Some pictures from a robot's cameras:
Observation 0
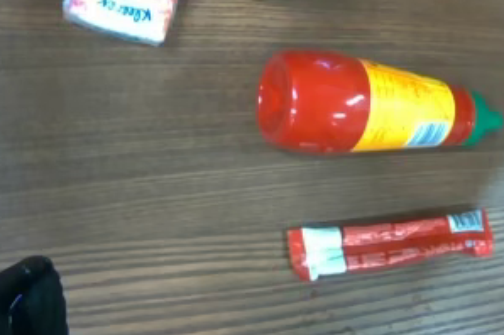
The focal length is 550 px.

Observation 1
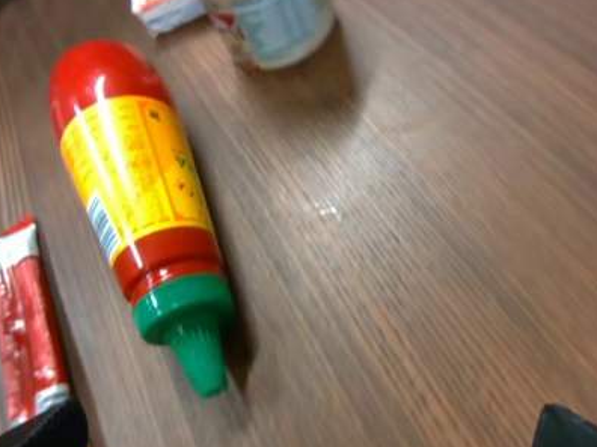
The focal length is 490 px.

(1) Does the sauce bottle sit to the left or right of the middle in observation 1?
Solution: left
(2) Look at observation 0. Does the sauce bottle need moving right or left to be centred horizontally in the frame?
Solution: left
